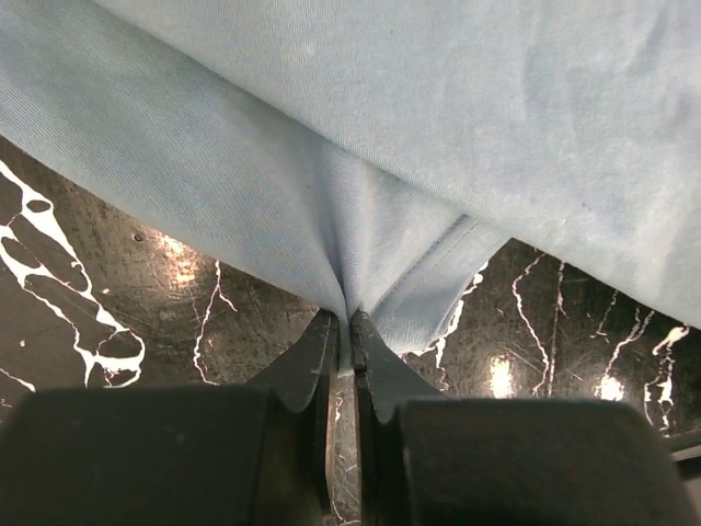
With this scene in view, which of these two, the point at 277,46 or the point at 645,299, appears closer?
the point at 277,46

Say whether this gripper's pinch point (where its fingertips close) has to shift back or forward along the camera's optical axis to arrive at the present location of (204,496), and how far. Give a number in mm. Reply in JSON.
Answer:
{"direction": "back", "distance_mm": 112}

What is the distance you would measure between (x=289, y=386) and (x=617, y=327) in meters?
0.209

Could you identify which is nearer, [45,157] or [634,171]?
[45,157]

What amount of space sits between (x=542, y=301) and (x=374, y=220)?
102 millimetres

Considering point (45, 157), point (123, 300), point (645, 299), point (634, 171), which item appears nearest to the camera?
point (45, 157)

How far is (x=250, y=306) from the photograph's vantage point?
179 mm

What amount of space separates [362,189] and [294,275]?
41 millimetres

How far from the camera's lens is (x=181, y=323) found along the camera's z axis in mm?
176

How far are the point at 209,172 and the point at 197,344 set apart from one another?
0.074 metres

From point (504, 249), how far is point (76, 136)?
172 millimetres

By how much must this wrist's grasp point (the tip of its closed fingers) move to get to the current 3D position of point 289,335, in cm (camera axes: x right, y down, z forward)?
(-2.6, 1.1, 3.9)

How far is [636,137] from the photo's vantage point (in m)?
0.183

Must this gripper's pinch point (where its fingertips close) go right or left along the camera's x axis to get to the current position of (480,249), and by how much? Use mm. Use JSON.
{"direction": "right", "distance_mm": 57}

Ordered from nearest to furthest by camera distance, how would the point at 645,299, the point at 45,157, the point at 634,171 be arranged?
the point at 45,157
the point at 634,171
the point at 645,299

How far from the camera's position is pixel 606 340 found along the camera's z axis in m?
0.226

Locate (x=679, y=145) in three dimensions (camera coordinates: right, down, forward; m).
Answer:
(0.145, -0.054, 0.188)

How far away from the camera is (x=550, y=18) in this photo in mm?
160

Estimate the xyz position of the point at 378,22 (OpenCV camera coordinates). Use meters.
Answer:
(0.009, -0.086, 0.149)

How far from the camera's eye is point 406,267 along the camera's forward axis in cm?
17.3

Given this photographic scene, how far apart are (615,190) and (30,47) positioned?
22.7cm

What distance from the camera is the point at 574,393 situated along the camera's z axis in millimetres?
236

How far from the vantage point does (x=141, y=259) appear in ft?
0.535

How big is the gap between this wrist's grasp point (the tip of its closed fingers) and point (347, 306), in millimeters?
8

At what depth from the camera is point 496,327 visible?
0.208 m

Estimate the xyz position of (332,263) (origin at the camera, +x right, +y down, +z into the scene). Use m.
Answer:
(-0.007, -0.001, 0.157)
